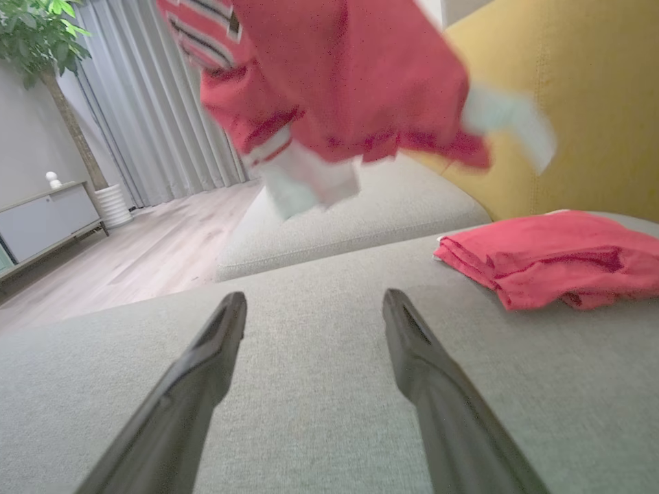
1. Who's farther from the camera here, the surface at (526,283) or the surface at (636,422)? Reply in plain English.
The surface at (526,283) is more distant.
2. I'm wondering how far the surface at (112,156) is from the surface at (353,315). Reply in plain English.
4.213m
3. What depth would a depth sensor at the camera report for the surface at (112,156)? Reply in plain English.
I'd estimate 3.616m.
